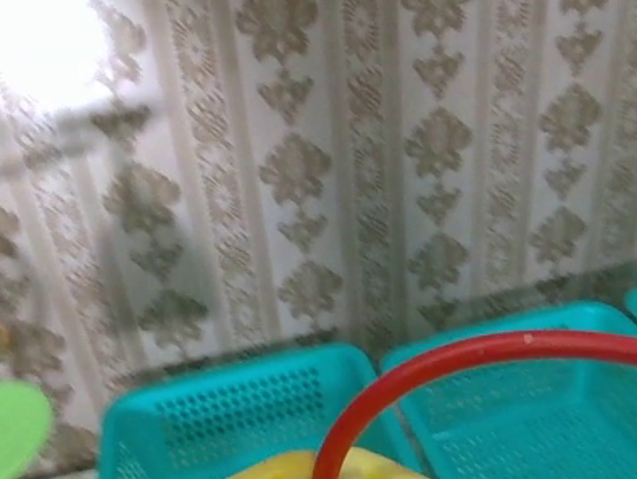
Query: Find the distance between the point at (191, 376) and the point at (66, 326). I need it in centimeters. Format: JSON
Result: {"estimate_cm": 13}
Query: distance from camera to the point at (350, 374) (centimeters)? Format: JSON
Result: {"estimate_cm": 63}
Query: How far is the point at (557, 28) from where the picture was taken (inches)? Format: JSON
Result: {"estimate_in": 23}
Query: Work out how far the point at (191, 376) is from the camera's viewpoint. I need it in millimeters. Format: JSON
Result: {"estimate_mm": 628}
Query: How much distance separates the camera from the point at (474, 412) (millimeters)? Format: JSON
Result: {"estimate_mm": 673}
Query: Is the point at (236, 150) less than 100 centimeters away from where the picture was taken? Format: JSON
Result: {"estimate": true}
